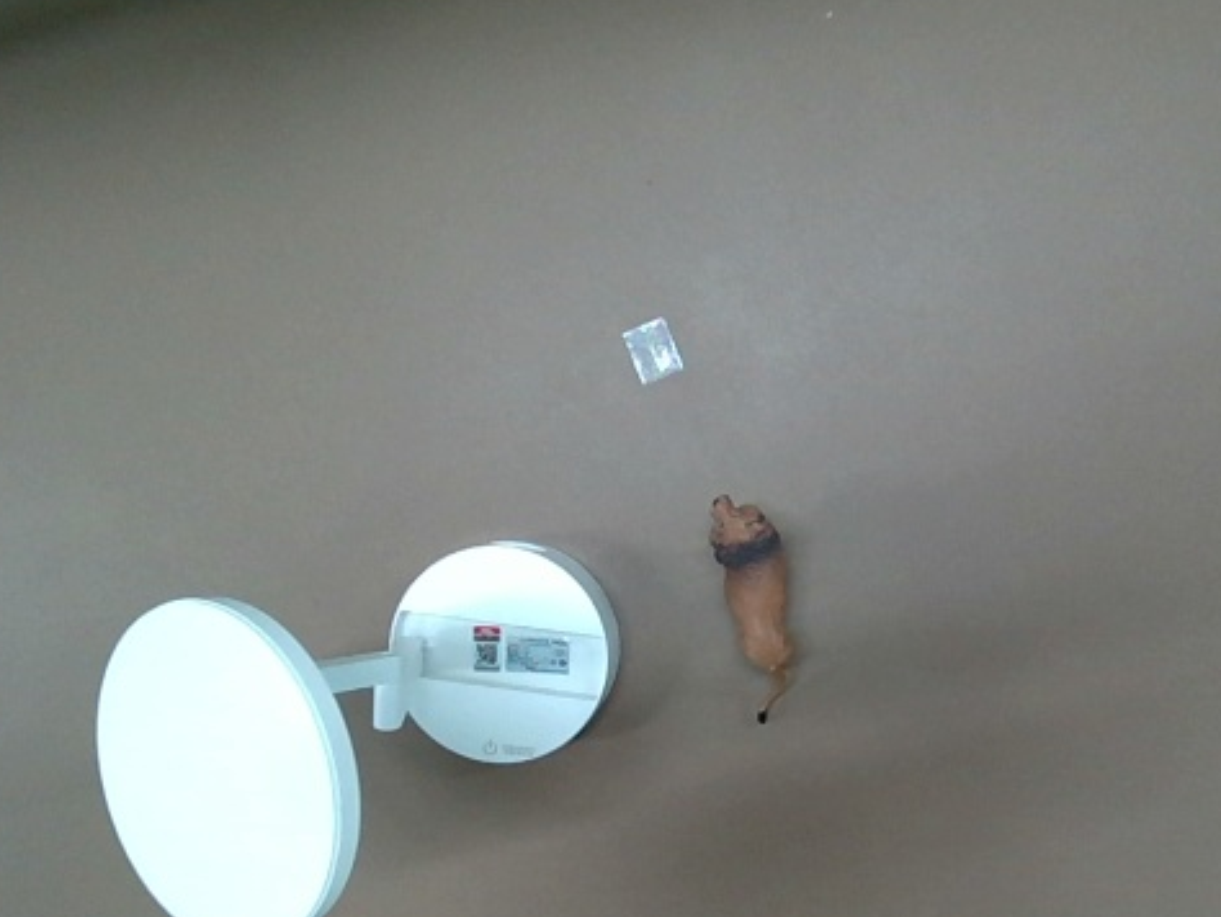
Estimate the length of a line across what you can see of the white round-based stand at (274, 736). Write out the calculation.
Physical span ≈ 23.2 cm
Opposite edges: (123, 844), (541, 547)
Span in pixels = √((541 − 123)² + (844 − 547)²) = 513 px
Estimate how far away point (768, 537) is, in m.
0.491
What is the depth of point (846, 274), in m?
0.527
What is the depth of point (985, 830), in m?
0.561
